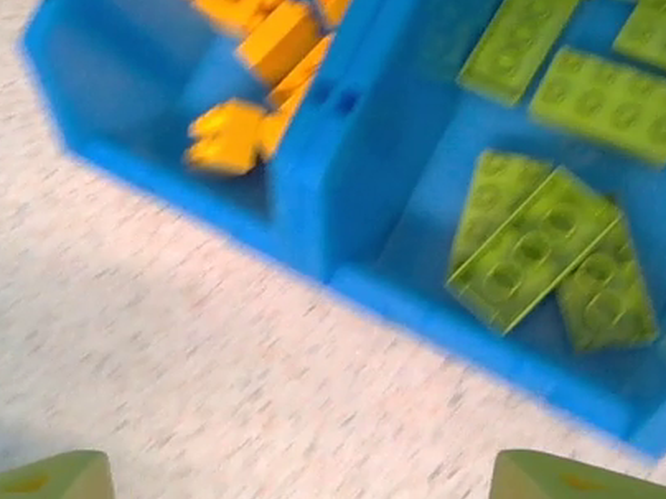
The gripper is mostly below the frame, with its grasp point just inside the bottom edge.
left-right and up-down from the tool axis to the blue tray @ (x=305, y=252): Right: 4 mm / down: 51 mm.
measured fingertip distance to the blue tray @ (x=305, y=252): 179 mm.
